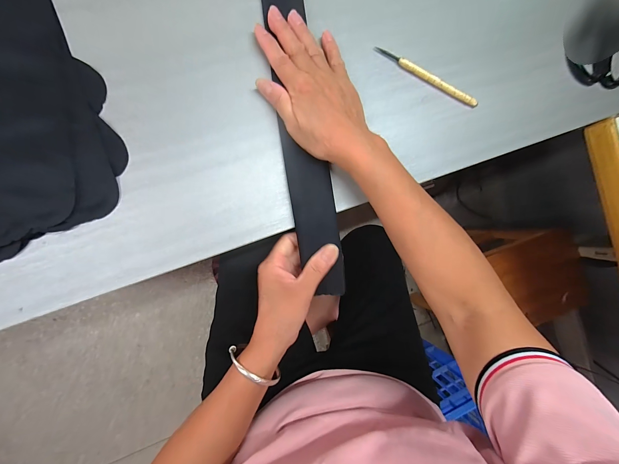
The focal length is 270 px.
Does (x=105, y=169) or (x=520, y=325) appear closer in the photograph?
(x=520, y=325)

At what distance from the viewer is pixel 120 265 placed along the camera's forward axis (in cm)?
28.2

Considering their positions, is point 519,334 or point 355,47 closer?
point 519,334

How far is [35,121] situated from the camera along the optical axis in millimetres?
257

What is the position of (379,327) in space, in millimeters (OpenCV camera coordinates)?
(131, 178, 502)

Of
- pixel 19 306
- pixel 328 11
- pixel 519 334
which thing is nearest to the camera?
pixel 519 334

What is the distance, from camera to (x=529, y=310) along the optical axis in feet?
2.334

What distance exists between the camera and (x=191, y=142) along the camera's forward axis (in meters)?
0.304

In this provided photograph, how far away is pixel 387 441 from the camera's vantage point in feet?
0.804

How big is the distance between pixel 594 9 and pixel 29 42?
66.5cm

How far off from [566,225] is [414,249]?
40.89 inches

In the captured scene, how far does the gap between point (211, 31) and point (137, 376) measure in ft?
3.621

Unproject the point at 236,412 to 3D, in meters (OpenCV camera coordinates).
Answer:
(-0.079, 0.195, 0.291)

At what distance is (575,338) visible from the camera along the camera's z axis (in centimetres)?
91.1

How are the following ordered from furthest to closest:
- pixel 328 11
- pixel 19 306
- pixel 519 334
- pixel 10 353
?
pixel 10 353
pixel 328 11
pixel 19 306
pixel 519 334

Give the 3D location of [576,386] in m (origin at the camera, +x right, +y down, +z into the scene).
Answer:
(0.203, 0.117, 0.205)

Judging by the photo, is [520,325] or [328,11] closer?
[520,325]

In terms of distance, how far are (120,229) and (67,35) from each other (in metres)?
0.206

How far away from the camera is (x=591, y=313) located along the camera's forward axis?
3.170 feet

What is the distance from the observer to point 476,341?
10.19 inches

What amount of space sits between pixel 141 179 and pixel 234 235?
0.377ft

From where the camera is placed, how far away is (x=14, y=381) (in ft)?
2.870

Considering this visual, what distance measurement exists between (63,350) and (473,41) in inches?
53.29
